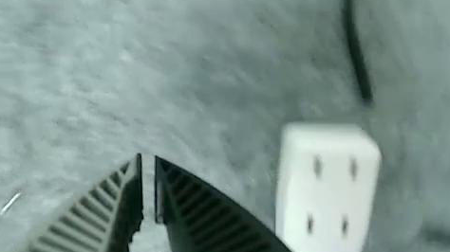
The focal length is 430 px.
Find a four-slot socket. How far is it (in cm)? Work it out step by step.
Position in the image: (328, 189)
Endpoints: (276, 193), (373, 203)
Apparent size = sqrt((373 - 276)**2 + (203 - 193)**2) = 98 px
Physical size ~ 3.4 cm
Depth = focal length * physical size / apparent size = 430 * 3.4 / 98 = 14.9 cm
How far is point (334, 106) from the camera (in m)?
0.169
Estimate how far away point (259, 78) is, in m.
0.168
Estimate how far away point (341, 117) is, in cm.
17.0
